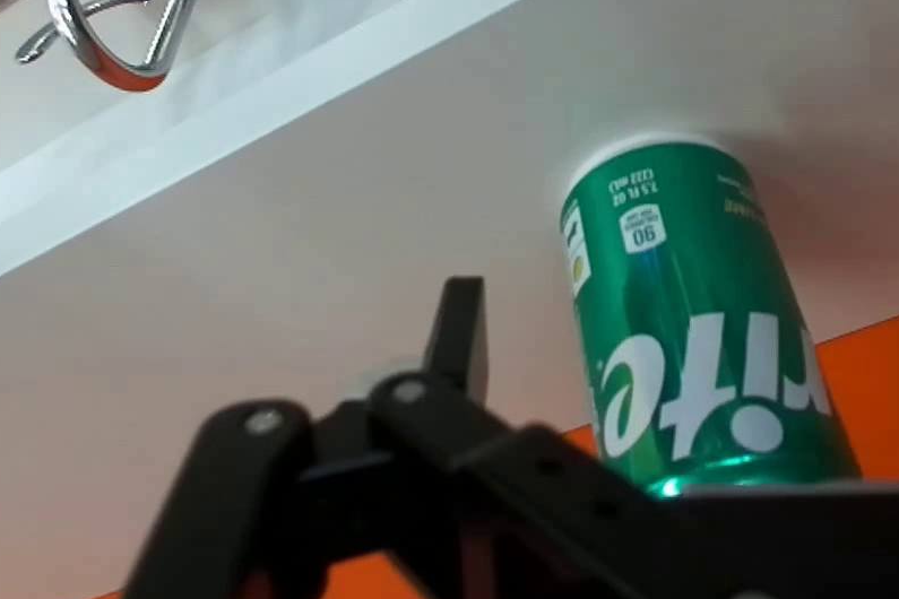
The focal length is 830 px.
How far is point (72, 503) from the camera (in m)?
0.340
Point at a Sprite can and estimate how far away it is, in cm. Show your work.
Pixel: (703, 313)
Edge pixels: (585, 370), (794, 293)
Span in pixels = √((794 - 585)² + (370 - 293)²) = 223 px
Physical span ≈ 5.2 cm
Distance = focal length × physical span / span in pixels = 830 × 5.2 / 223 = 19.4 cm
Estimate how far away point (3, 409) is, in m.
0.283
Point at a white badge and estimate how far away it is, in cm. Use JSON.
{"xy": [644, 227], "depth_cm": 19.9}
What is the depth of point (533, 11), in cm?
18.8
